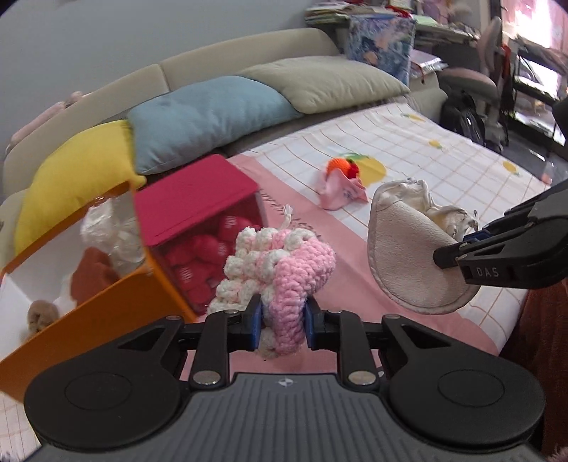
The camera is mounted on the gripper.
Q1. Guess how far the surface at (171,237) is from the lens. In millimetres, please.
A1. 214 millimetres.

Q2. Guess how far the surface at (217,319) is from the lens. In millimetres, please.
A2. 95 millimetres.

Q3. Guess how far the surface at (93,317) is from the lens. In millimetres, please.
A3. 177 millimetres.

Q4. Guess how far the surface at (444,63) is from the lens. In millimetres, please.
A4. 853 millimetres.

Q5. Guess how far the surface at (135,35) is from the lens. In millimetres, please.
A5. 860 millimetres.

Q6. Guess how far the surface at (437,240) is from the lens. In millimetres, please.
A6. 204 millimetres.

